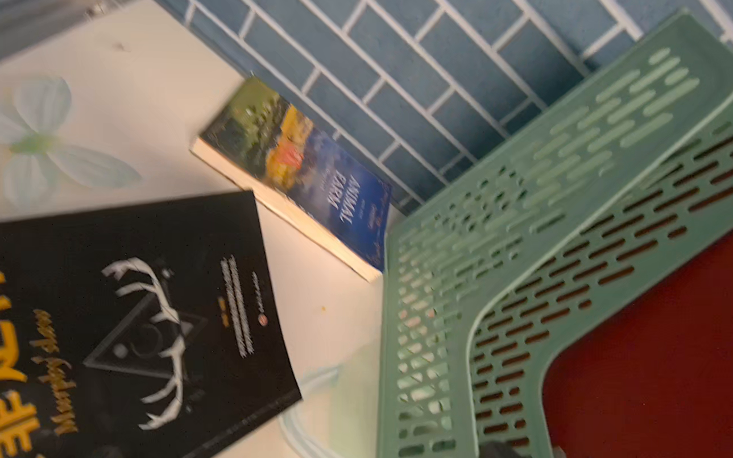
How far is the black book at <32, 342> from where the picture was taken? 15.6 centimeters
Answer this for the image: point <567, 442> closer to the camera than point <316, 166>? yes
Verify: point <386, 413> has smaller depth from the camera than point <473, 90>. yes
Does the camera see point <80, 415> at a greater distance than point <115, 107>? no
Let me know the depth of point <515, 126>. 45.9 centimeters
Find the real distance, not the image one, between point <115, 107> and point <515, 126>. 41.1 centimeters
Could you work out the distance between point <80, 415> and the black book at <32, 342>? 4.1 centimeters
